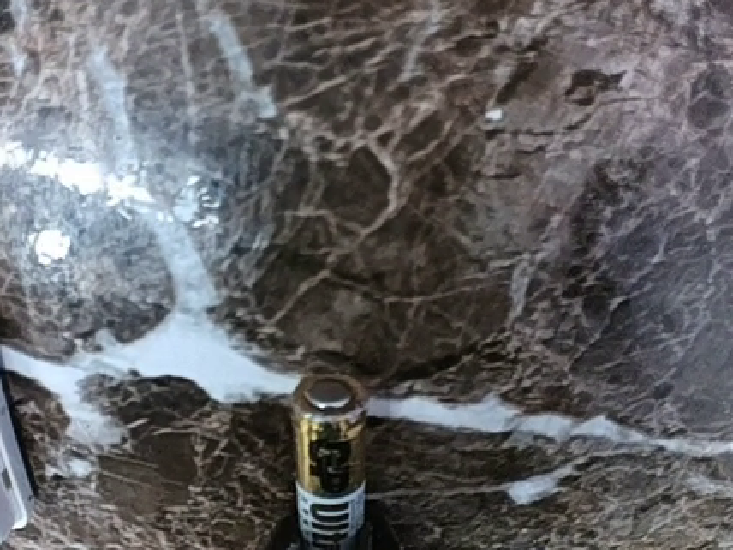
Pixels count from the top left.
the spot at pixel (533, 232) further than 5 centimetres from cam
Yes.
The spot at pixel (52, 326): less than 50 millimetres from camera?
No.
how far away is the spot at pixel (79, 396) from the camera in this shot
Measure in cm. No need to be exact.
Depth: 9 centimetres.
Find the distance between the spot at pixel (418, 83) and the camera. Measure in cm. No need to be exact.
It's 6 centimetres away.
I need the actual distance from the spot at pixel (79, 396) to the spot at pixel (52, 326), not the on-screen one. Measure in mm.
I'd say 13 millimetres.
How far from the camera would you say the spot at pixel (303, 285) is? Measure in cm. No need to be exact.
Its depth is about 8 centimetres.
